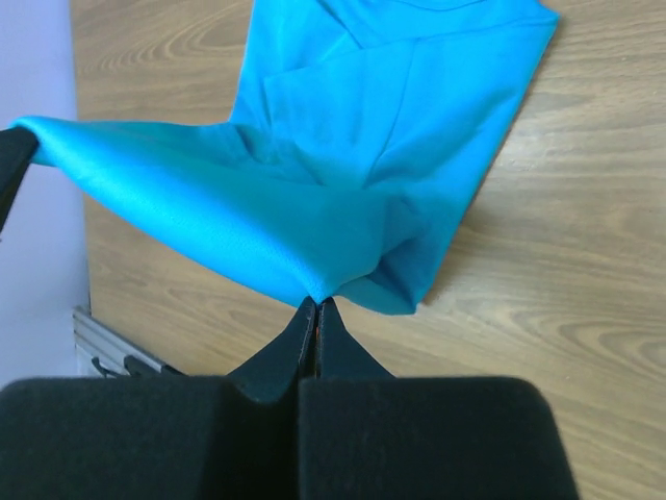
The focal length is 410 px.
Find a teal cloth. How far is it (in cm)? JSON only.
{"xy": [340, 174], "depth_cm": 31.8}
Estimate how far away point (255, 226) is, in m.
0.161
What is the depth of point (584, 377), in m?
0.245
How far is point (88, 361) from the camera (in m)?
0.713
